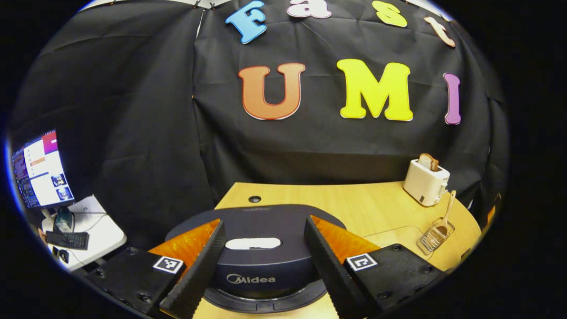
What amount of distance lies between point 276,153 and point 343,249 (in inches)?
26.75

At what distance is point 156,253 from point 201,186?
38.58 inches

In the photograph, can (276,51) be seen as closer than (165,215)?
Yes

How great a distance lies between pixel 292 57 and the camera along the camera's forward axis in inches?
24.68

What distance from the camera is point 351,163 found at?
716 mm

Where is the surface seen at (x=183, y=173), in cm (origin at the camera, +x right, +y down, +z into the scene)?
(-55.6, 9.5, 81.8)

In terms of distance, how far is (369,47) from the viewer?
48.8 cm

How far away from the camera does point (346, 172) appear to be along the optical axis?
743 millimetres

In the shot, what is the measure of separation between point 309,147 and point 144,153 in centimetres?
78.0

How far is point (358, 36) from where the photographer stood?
481 millimetres

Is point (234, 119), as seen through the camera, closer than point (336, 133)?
No

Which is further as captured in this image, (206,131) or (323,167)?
(206,131)

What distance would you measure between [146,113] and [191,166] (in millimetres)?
434

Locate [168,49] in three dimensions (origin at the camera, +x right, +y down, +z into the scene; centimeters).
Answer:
(-58.8, -65.5, 53.7)

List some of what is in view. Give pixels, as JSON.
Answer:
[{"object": "rice cooker", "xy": [257, 255]}]

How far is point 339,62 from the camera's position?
0.558m

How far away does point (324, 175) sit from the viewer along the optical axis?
0.769m

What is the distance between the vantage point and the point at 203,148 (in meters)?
0.871
